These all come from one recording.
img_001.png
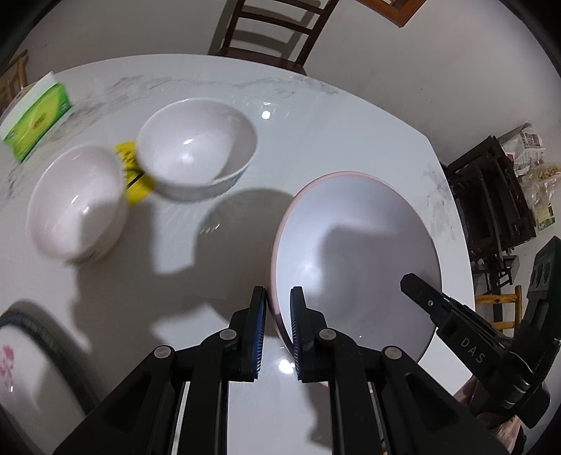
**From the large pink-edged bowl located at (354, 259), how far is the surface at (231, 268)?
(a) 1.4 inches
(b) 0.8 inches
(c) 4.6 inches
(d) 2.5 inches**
(c)

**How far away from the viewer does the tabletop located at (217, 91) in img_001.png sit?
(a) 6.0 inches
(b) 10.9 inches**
(b)

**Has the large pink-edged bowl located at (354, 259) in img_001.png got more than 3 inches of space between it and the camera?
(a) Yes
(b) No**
(a)

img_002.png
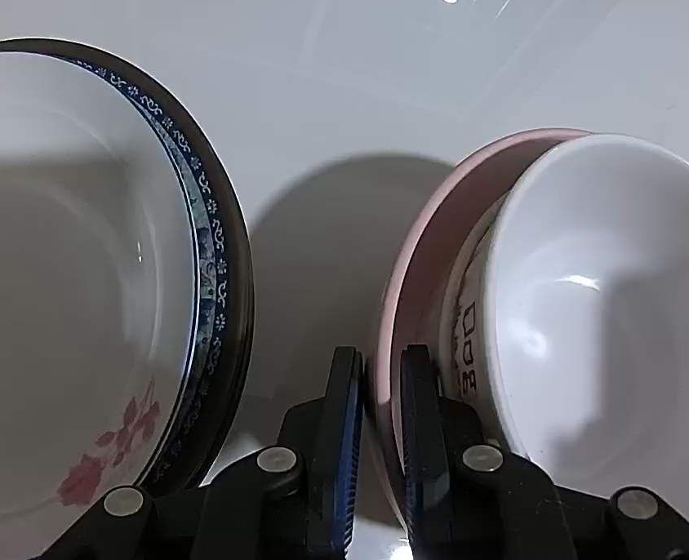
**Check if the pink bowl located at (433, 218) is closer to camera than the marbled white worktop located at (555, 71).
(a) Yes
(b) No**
(a)

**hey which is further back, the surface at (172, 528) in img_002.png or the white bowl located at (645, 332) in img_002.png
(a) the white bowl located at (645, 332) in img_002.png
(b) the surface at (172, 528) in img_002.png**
(a)

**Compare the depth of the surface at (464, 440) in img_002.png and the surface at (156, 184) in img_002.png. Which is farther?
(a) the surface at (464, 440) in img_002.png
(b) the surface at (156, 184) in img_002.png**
(b)

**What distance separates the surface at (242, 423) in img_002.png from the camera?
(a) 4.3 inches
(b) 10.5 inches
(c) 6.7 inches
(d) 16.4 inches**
(c)

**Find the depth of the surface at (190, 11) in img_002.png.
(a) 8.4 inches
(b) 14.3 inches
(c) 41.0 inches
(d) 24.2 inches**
(a)

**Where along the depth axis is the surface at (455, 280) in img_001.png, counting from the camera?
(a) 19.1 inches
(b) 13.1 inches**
(b)

